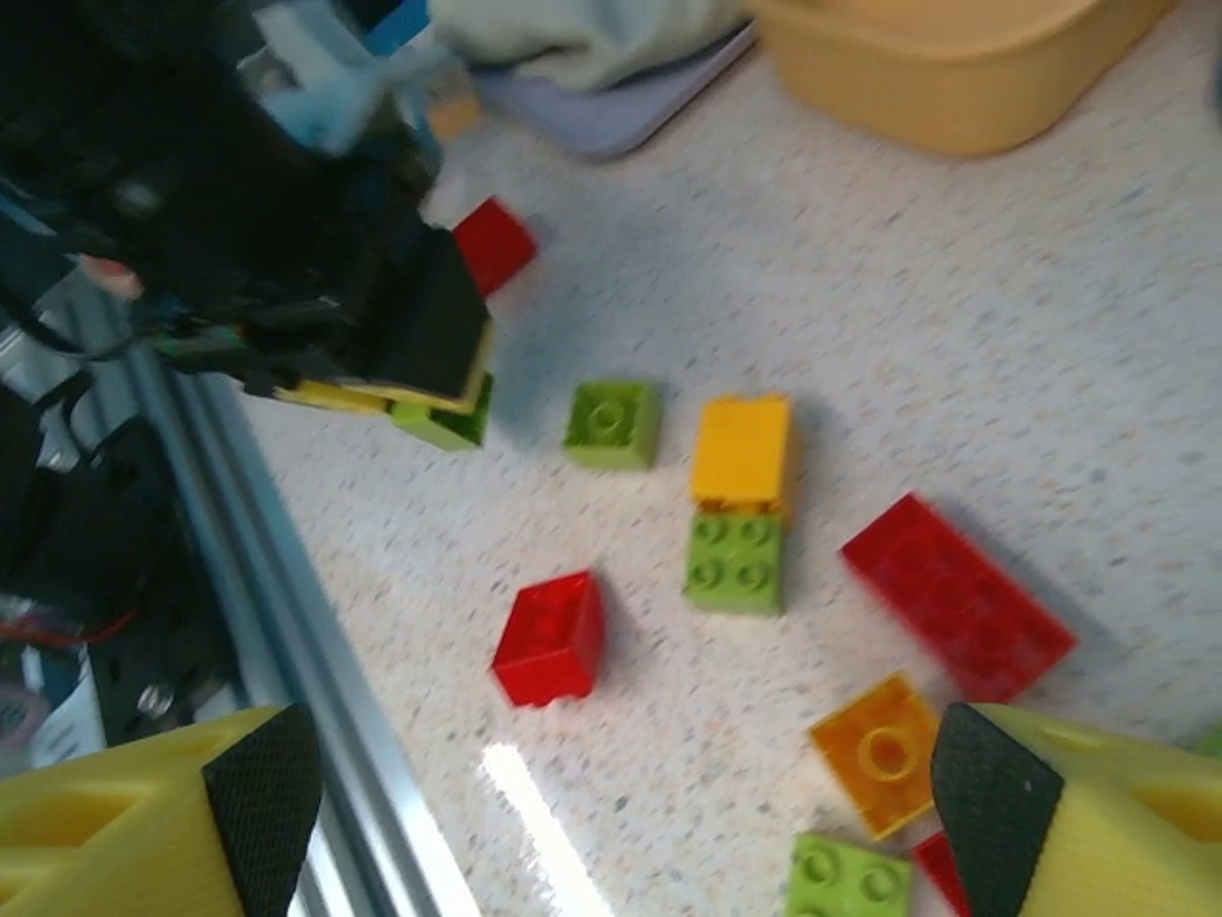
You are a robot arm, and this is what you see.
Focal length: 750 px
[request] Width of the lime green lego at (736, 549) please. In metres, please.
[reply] 0.031 metres
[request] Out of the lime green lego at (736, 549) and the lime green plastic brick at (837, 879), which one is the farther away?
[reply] The lime green lego
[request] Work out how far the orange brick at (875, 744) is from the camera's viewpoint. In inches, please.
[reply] 7.8 inches
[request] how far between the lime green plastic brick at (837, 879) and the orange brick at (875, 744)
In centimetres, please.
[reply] 4.2 centimetres
